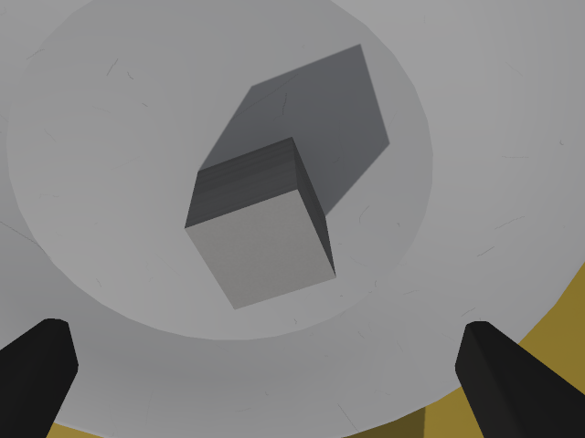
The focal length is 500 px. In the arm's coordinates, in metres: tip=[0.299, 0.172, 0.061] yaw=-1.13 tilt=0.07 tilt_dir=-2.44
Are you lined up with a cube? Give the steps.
Cube: pixel (260, 225)
Going straight down, the gripper lands at: (268, 139)
Error right in the image ≈ -0.002 m
Error up in the image ≈ -0.012 m
Image right, in the arm's axes = (cos(yaw), sin(yaw)) = (cos(-1.13), sin(-1.13)) = (0.427, -0.904)
Image up, in the arm's axes = (-sin(yaw), cos(yaw)) = (0.904, 0.427)
Move = error right · image right + error up · image up = -0.002 · (0.427, -0.904) + (-0.012) · (0.904, 0.427) = (-0.012, -0.003) m
Target = tip + move = (0.299, 0.172) + (-0.012, -0.003) = (0.287, 0.169) m
Distance to move = √((-0.012)² + (-0.003)²) = 0.012 m
Lined up (within 0.02 m)? 0.012 < 0.02, so yes
